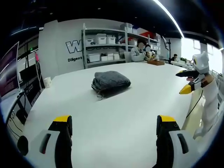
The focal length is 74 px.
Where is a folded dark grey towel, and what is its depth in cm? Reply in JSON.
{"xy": [110, 81], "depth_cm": 34.3}
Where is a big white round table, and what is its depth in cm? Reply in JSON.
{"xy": [115, 119], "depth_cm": 22.0}
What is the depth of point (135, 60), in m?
1.54
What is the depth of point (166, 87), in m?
0.38
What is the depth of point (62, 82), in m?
0.58
